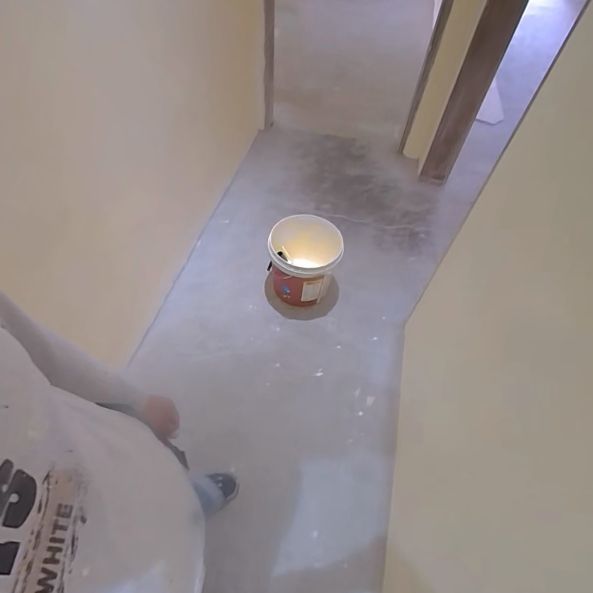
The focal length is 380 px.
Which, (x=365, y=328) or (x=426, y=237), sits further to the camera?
(x=426, y=237)

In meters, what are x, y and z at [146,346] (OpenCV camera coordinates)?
(-0.644, 0.215, 1.616)

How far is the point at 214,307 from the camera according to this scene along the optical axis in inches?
66.74

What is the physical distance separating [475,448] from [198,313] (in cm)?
122.7

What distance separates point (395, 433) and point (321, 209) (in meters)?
1.139

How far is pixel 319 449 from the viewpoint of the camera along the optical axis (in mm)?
1387

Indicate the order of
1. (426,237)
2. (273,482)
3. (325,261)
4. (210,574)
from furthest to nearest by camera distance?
(426,237) → (325,261) → (273,482) → (210,574)

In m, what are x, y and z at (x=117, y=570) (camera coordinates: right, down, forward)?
(-0.115, 0.176, 0.244)

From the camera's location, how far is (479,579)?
1071 mm

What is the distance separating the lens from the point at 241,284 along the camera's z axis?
1739 mm

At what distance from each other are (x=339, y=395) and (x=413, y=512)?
0.451 m

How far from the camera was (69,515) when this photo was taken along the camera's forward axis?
0.771ft

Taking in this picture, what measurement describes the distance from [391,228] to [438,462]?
3.518 ft

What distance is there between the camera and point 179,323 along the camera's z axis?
5.454ft

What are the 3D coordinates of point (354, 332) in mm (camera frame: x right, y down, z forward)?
(244, 153, 1609)

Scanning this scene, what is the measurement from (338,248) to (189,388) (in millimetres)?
804

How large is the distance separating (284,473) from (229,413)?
30.0 centimetres

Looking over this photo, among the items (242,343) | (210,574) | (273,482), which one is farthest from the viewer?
(242,343)

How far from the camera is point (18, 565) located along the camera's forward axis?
0.678 ft

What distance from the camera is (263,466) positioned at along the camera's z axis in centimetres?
134.3

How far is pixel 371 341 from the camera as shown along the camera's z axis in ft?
5.233

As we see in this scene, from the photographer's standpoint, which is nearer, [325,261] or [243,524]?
[243,524]

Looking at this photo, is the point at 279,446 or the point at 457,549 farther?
the point at 279,446
